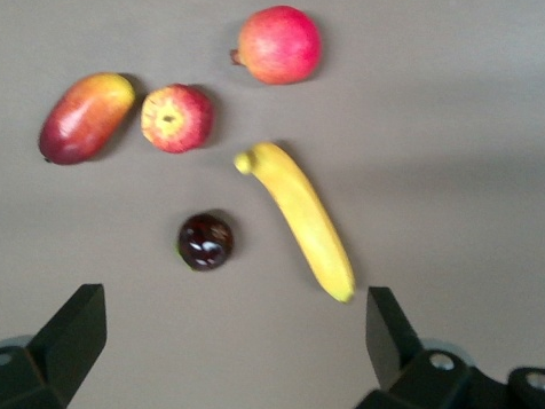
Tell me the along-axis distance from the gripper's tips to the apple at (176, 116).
around 0.267m
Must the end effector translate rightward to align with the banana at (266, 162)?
yep
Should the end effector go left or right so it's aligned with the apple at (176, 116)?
left
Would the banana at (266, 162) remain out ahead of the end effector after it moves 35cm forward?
nope
